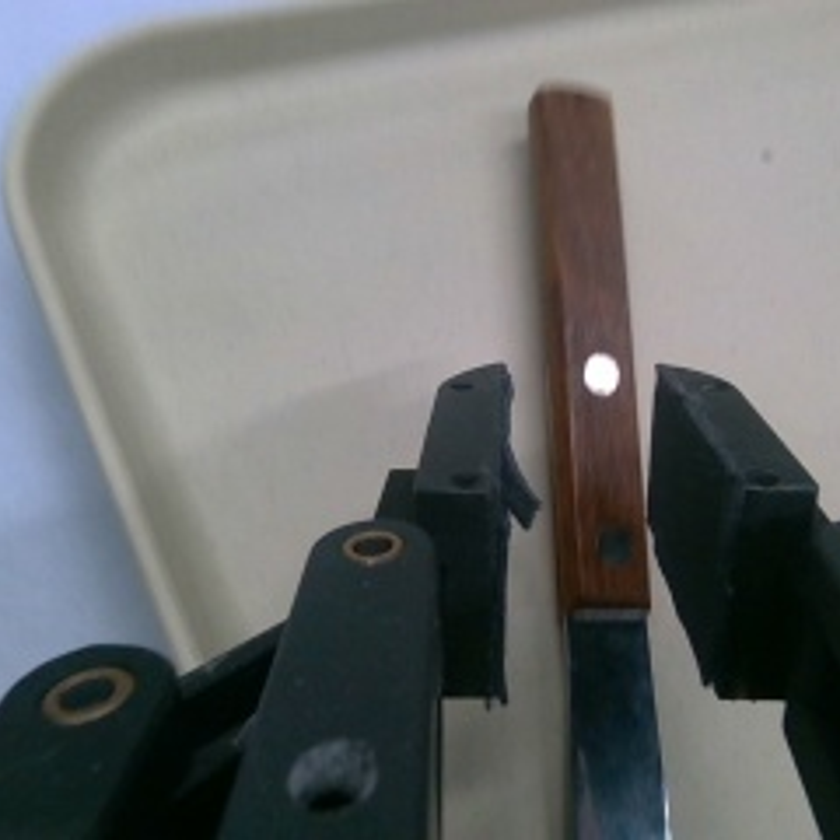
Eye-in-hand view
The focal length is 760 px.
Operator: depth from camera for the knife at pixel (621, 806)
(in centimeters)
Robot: 9cm
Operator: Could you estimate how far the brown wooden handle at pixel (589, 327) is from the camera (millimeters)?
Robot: 119mm
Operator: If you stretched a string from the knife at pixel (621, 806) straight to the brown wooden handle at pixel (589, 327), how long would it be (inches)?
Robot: 3in
